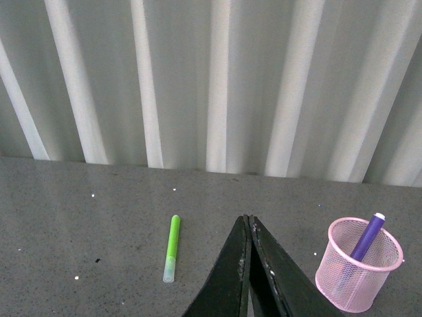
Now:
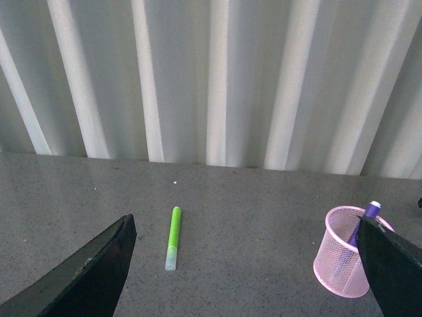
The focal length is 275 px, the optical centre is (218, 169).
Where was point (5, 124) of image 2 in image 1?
[3, 128]
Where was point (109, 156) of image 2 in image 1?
[108, 161]
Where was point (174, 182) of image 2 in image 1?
[174, 189]
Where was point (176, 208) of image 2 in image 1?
[176, 217]
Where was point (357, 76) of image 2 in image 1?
[360, 83]
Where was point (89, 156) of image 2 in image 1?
[87, 161]
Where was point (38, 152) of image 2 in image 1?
[35, 158]
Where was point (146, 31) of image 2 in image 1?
[146, 36]
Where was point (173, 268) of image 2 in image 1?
[171, 280]
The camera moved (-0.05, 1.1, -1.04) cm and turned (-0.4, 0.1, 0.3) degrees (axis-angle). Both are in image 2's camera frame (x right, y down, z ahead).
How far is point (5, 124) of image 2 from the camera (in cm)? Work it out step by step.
In image 1: (3, 128)
Lens distortion: small
Without the rotation = (3, 128) rotated by (0.4, -0.1, -0.3) degrees = (2, 127)
Shift in x = 2 − 5 = -3 px, too small to triangulate
Depth by eye ≈ 67.8 cm
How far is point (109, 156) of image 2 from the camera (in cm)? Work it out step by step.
In image 1: (108, 161)
Lens distortion: small
Without the rotation = (108, 161) rotated by (0.4, -0.1, -0.3) degrees = (107, 160)
Shift in y = 160 − 156 = 4 px, too small to triangulate
Depth by eye ≈ 68.4 cm
